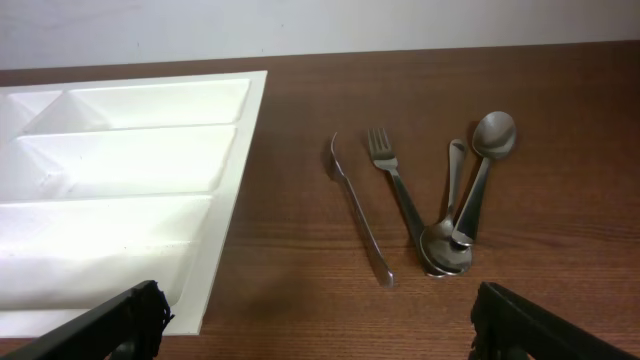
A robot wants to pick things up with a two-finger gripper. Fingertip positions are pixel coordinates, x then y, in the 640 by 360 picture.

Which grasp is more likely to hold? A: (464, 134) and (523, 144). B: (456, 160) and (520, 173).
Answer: A

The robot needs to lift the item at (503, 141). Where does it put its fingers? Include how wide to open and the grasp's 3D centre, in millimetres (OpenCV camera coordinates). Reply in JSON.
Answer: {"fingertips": [[463, 136], [523, 148]], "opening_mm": 63, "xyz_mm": [199, -41, 368]}

